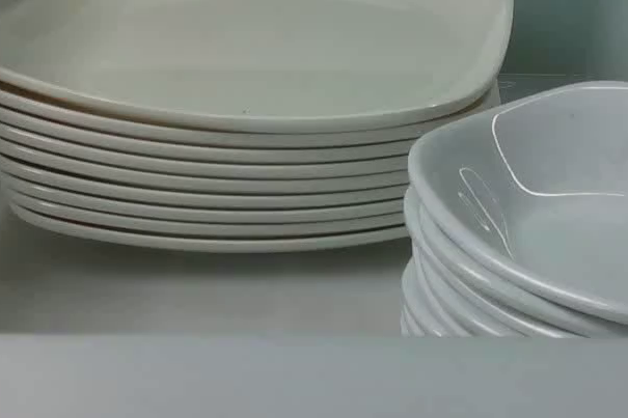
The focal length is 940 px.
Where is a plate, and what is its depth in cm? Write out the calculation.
Position in the image: (202, 29)
Edges: (3, 11), (503, 54)
Apparent size = sqrt((503 - 3)^2 + (54 - 11)^2) = 502 px
Physical size ≈ 23.8 cm
Depth = focal length * physical size / apparent size = 940 * 23.8 / 502 = 44.6 cm
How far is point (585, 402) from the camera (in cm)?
14.1
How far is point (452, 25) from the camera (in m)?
0.486
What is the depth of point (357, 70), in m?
0.446
